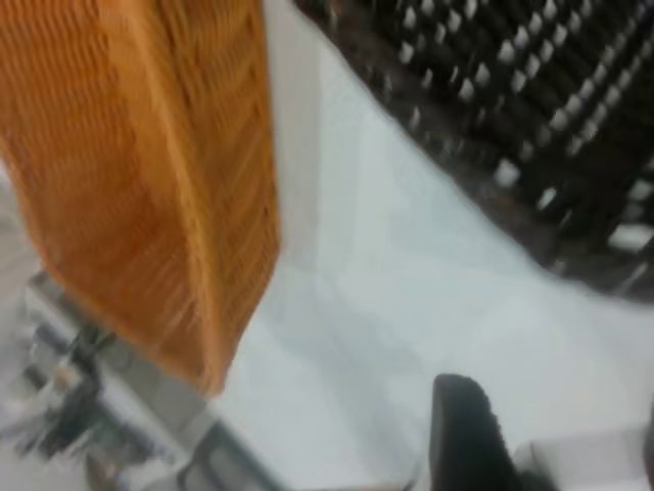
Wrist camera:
Question: Guess how far the spot at column 71, row 70 is from the lens.
Answer: 36.1 cm

Question: Guess how far the spot at column 192, row 53 is from the lens.
Answer: 21.6 cm

Question: Guess how far the spot at column 489, row 233 is from the lens.
Answer: 27.5 cm

Question: Guess how far the spot at column 433, row 17 is from the lens.
Answer: 14.3 cm

Question: Guess how far the spot at column 337, row 255 is from the lens.
Answer: 35.7 cm

Question: Guess how far the spot at column 553, row 331 is from the lens.
Answer: 28.9 cm

